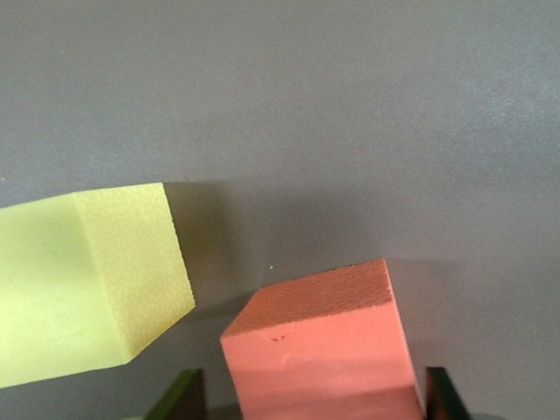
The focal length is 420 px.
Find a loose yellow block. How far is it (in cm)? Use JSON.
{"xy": [79, 284], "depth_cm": 13.7}
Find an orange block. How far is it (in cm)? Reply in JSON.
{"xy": [318, 377], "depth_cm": 13.8}
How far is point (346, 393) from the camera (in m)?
0.138
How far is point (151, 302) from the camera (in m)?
0.163
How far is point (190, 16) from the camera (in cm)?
18.2
